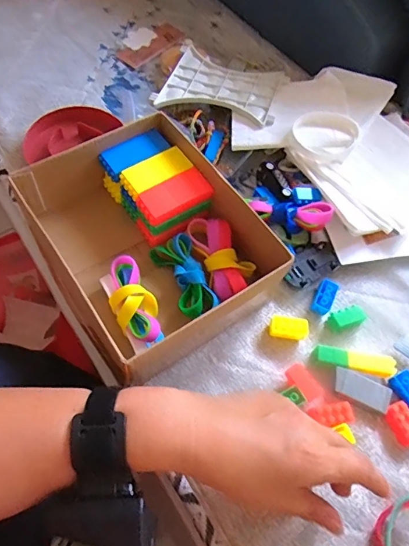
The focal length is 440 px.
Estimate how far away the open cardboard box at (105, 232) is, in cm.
41.7
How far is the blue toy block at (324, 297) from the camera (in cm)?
42.6
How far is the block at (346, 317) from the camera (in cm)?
41.8
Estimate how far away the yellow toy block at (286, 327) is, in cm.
40.9
